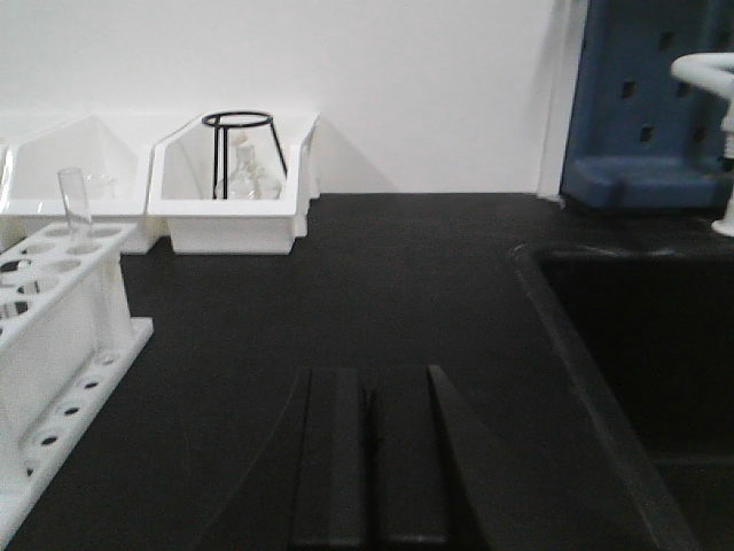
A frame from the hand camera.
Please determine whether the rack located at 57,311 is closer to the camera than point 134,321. Yes.
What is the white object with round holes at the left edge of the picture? It is a test tube rack.
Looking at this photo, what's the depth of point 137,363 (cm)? 44.9
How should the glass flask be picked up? Gently, by its neck
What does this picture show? It shows a dark lab bench with lab equipment along its left side and back, a basin on the right, and the gripper's jaws in front.
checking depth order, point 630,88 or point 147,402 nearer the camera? point 147,402
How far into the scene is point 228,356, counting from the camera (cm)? 45.7
